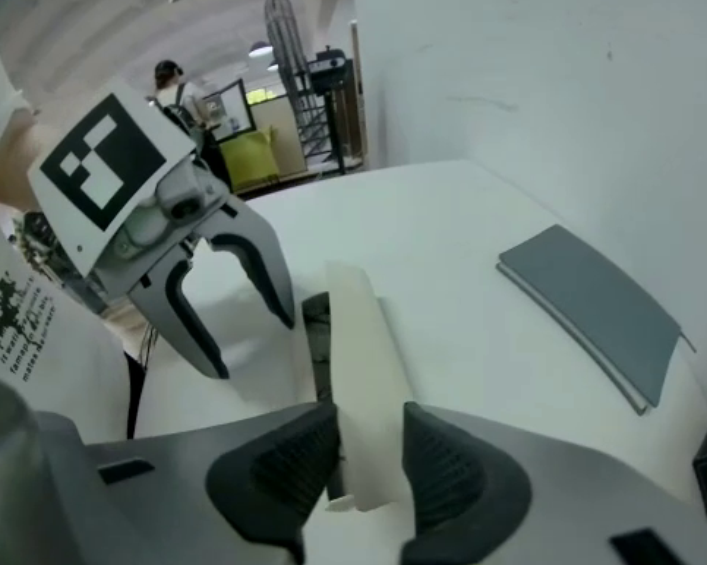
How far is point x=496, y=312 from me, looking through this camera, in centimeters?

18.8 cm

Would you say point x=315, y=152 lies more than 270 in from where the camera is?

no

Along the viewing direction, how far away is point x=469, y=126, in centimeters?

45.0 cm

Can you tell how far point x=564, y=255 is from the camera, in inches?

8.0 in

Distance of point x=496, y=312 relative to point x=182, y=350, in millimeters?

269 mm

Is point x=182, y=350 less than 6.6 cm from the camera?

no

